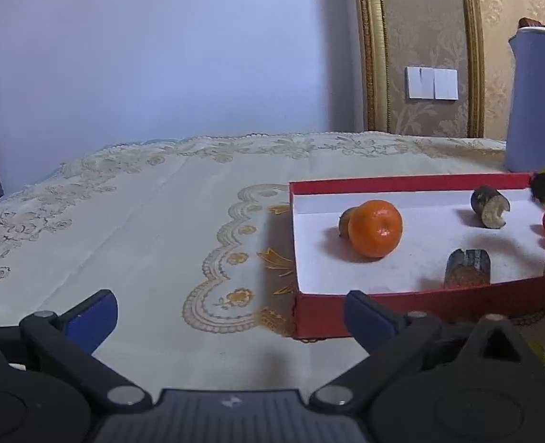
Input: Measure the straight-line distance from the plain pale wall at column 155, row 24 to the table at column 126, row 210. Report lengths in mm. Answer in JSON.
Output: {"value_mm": 734}
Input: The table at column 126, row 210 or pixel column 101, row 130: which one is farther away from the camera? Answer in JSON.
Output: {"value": "pixel column 101, row 130"}
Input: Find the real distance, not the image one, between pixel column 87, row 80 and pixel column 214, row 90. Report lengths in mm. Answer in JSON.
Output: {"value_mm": 397}
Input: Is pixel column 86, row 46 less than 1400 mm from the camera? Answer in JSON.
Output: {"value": true}
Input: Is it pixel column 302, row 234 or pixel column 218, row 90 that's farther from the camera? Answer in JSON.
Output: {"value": "pixel column 218, row 90"}
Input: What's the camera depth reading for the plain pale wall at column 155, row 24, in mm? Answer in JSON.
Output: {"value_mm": 869}
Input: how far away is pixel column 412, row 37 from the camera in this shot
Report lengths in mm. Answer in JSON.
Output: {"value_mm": 856}
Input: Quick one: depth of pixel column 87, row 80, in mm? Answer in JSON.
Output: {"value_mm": 909}
